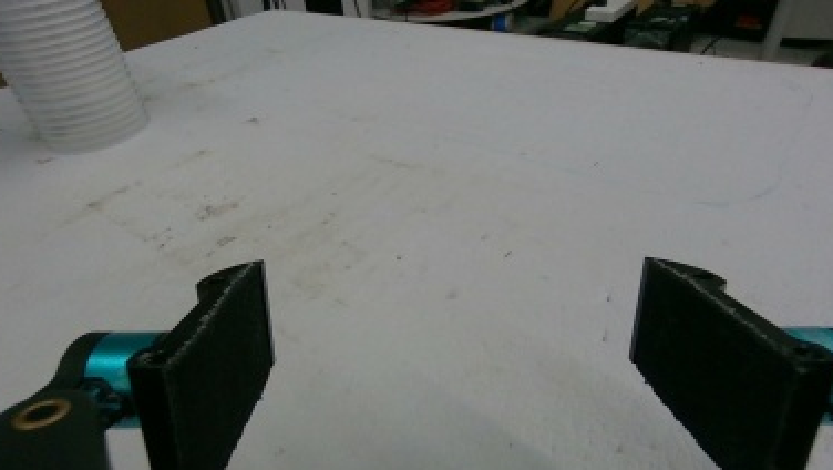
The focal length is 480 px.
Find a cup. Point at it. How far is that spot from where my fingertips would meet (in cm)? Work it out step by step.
Where the fingertips would meet: at (438, 293), depth ≈ 11.2 cm
Cup: at (58, 67), depth ≈ 29.1 cm
Ahead = object depth - fingertip depth = 29.1 - 11.2 = 17.9 cm
Right of the fingertips ≈ -21.7 cm
Down from the fingertips ≈ -12.7 cm
Straight-line distance = sqrt(ahead^2 + right^2 + down^2) = sqrt(17.9^2 + (-21.7)^2 + (-12.7)^2) = 30.9 cm
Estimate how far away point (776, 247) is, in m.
0.184
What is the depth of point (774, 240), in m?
0.187
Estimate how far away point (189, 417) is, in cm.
7.0
